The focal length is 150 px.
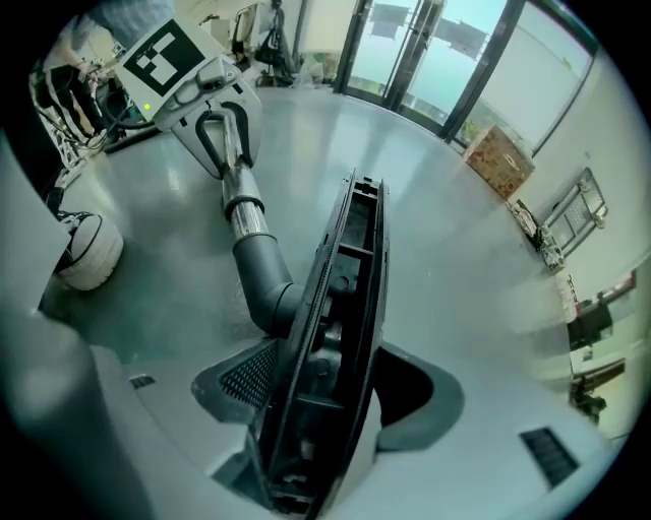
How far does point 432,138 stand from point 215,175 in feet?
5.392

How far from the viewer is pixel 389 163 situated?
1.166 ft

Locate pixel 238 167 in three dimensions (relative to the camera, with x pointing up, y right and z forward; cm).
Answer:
(12.3, -11.0, 16.5)

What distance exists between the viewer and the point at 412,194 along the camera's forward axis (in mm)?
297

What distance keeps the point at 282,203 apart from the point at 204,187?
13.8 centimetres

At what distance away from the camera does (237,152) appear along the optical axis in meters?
0.165

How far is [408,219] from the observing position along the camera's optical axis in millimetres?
247

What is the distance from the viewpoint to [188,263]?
141 mm

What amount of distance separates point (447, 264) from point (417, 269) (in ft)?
0.256

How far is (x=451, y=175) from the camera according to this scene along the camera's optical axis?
500mm

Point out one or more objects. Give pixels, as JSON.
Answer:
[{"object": "nozzle", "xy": [341, 334]}]

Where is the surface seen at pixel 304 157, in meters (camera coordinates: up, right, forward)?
(0.211, -0.039, 0.275)

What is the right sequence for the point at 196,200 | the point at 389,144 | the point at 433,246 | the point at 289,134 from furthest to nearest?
1. the point at 389,144
2. the point at 289,134
3. the point at 433,246
4. the point at 196,200

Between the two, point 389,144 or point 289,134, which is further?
point 389,144

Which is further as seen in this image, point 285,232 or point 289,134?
point 289,134

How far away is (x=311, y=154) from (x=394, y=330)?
0.348 metres

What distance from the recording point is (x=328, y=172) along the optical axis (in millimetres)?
264

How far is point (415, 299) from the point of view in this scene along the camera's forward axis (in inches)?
7.23
